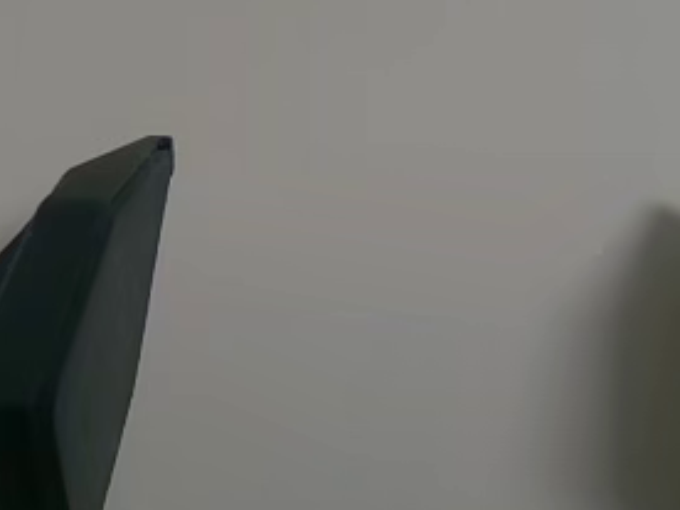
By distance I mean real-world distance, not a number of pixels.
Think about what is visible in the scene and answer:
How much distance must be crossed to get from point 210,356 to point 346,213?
2.7cm

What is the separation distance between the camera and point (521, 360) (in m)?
0.128

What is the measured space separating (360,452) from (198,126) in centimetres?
5.4

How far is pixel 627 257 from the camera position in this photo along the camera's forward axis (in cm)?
13.3

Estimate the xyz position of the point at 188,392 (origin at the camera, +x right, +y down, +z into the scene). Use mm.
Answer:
(-20, 18, 130)

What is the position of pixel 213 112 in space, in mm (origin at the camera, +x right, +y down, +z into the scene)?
(-19, -22, 147)

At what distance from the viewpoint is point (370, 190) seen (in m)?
0.140

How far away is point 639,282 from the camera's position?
0.132 metres

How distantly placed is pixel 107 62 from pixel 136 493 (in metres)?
0.067

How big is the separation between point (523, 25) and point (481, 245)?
0.039 metres

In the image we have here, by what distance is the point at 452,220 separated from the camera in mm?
137

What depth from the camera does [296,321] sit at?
0.436 feet

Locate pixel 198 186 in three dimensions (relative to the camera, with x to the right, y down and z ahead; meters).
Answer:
(-0.021, -0.010, 0.142)

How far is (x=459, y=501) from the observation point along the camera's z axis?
12.2 cm

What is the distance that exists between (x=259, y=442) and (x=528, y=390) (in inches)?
1.37

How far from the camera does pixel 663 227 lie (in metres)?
0.135

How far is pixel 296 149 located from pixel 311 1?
2.8cm

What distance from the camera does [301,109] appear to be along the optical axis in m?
0.147
